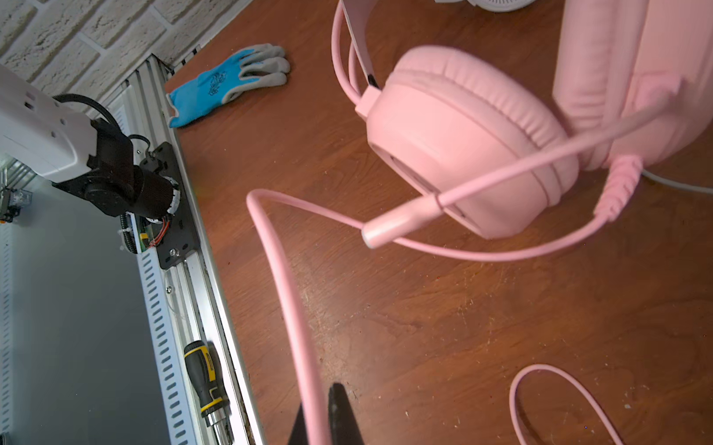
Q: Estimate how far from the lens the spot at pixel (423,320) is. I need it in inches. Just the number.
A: 12
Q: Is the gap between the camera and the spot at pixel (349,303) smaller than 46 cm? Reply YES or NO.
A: YES
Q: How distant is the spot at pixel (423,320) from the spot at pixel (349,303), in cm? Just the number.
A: 8
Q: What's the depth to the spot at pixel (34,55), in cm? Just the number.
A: 46
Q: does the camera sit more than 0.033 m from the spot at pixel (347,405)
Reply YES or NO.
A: YES
